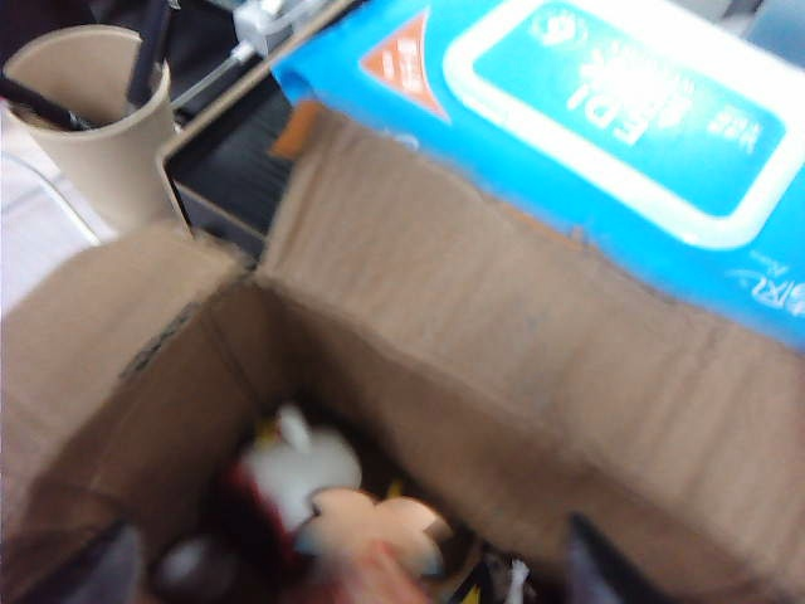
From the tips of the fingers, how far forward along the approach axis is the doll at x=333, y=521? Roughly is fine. 0.08m along the approach axis.
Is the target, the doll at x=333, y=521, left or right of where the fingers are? The doll at x=333, y=521? left.
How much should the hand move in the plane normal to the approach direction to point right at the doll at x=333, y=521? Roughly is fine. It's 0.02m to the left and 0.11m down.
